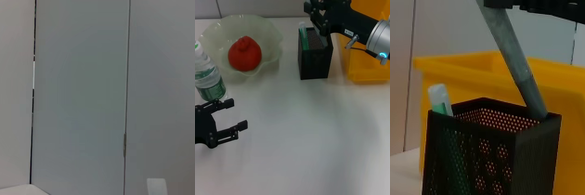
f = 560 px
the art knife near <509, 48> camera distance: 383 millimetres
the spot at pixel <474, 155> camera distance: 383 millimetres
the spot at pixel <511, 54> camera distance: 386 millimetres
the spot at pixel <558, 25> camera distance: 916 millimetres
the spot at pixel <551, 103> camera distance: 472 millimetres
